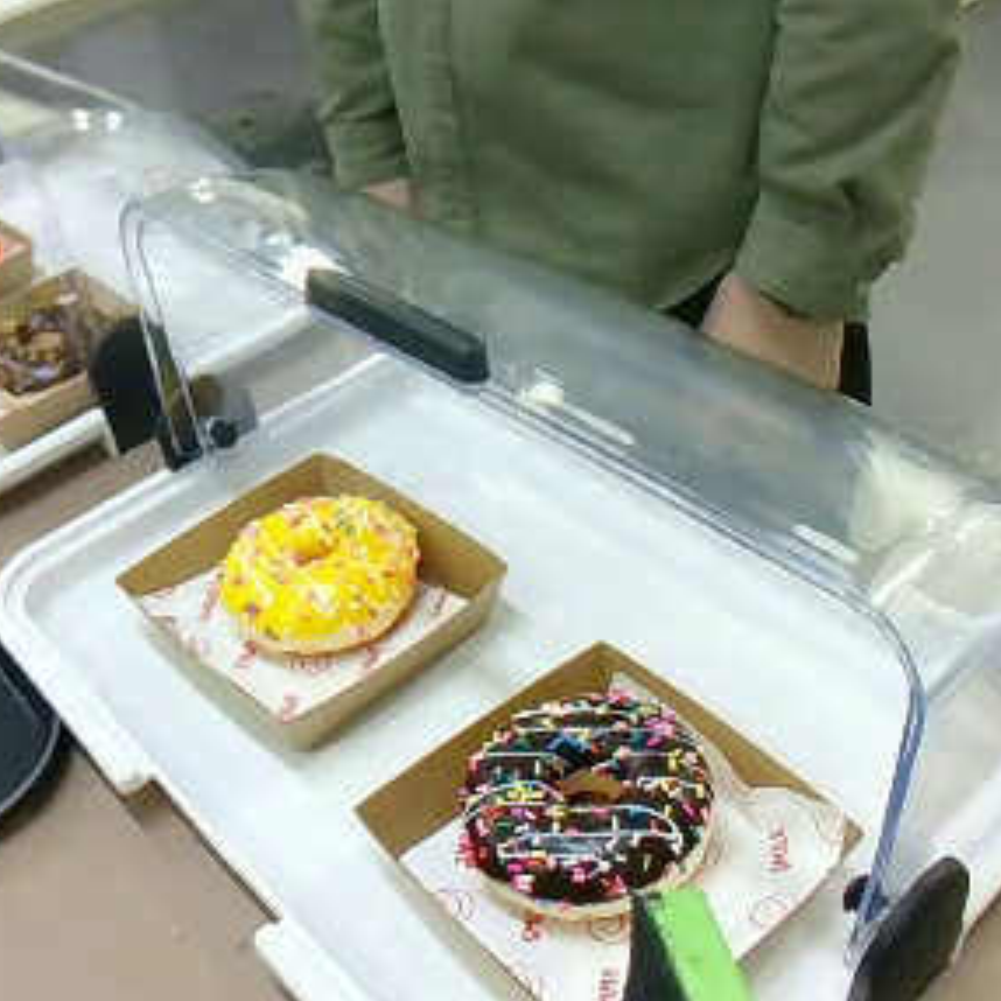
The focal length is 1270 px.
The sprinkled chocolate donut seen at (589, 796) has a width of 9.0cm.
The yellow donut seen at (316, 572) has a width of 9.0cm.
Straight-line distance, the yellow donut seen at (316, 572) to the sprinkled chocolate donut seen at (589, 796): 18.1cm.
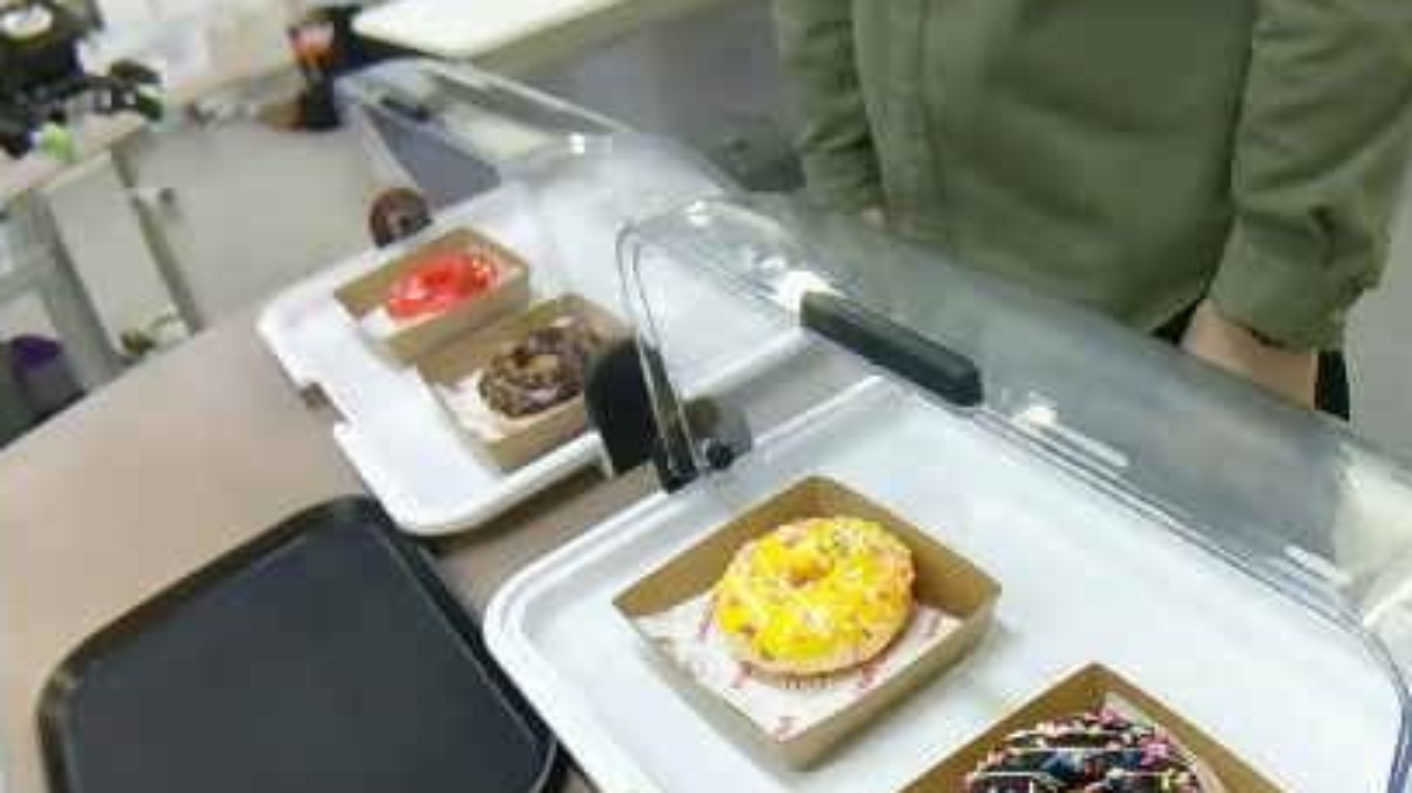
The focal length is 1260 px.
Straight-line distance, the black tray seen at (286, 739) to the yellow donut seen at (812, 599): 29.2cm.
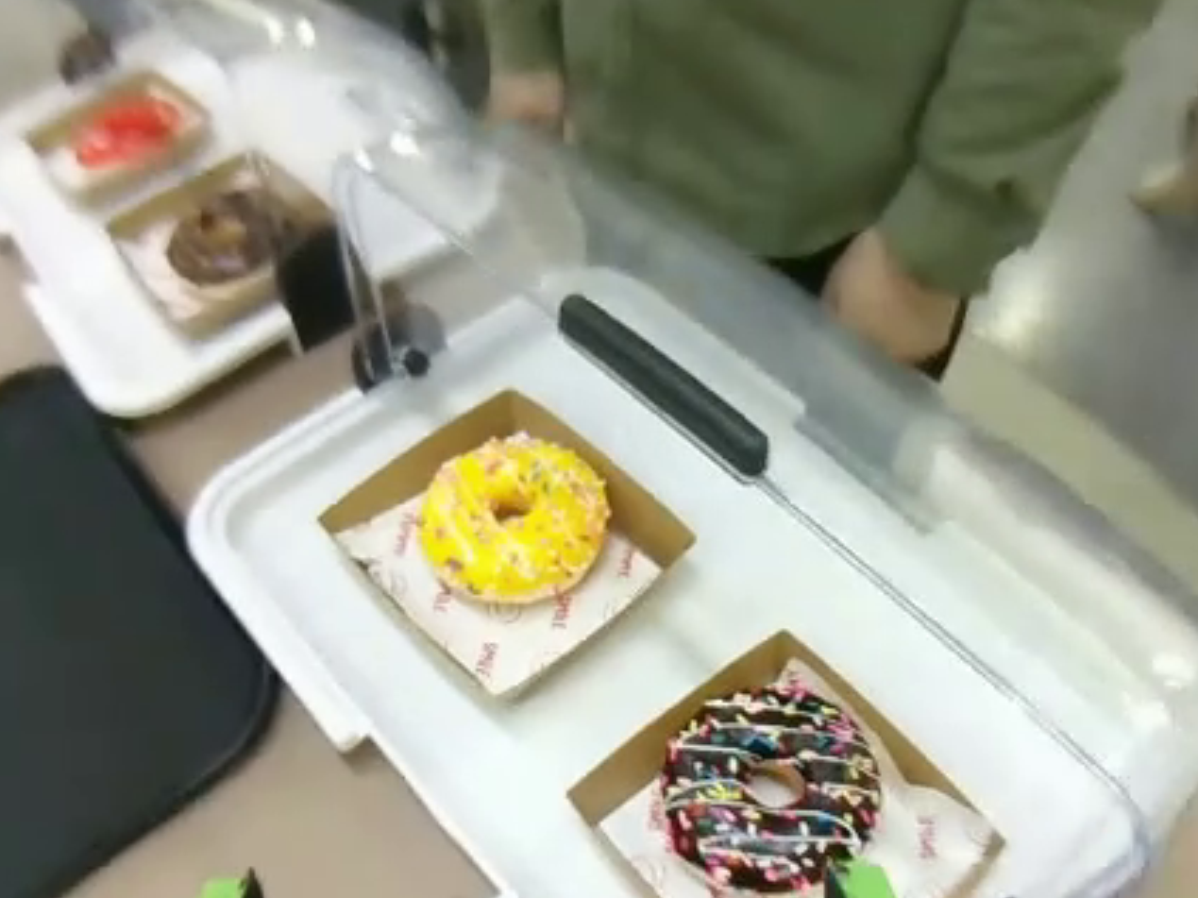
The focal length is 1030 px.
Straight-line distance, the sprinkled chocolate donut seen at (783, 732) to the brown cardboard holder seen at (644, 519): 13.3cm.
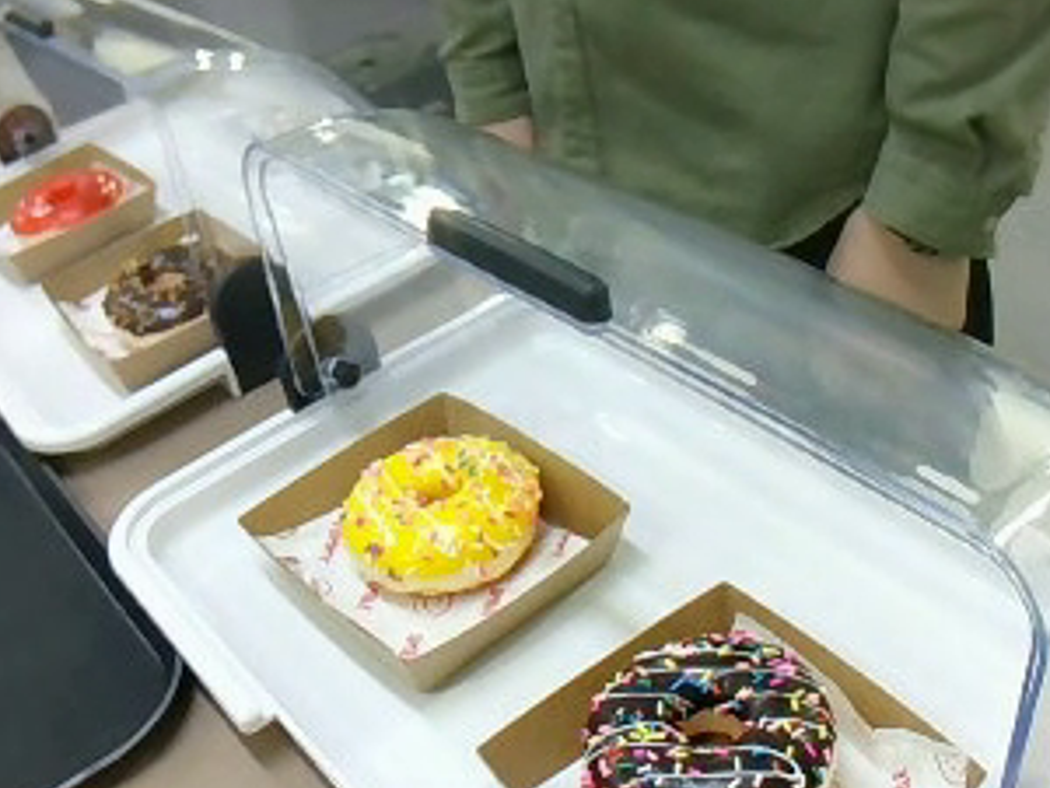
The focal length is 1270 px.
Straight-line distance, the sprinkled chocolate donut seen at (712, 737) to the yellow donut seen at (439, 513): 18.0cm.
